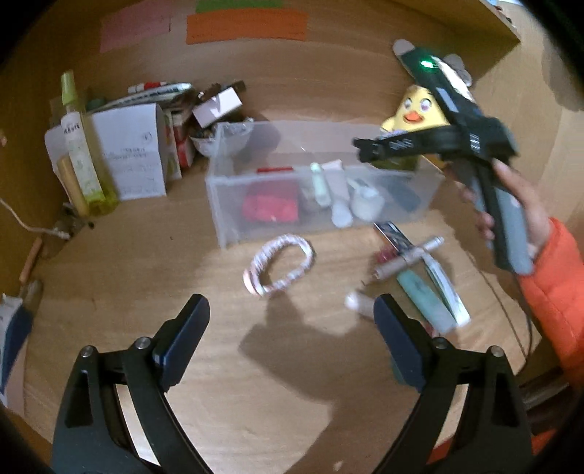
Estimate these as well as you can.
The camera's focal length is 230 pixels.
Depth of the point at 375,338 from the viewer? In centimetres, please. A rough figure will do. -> approx. 15 centimetres
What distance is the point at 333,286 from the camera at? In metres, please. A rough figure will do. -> approx. 0.19 metres
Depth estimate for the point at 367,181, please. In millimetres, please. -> approx. 197 millimetres
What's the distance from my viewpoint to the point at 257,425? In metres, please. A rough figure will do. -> approx. 0.10 metres
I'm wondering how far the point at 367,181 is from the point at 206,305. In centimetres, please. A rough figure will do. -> approx. 17 centimetres
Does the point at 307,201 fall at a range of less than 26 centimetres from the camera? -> yep
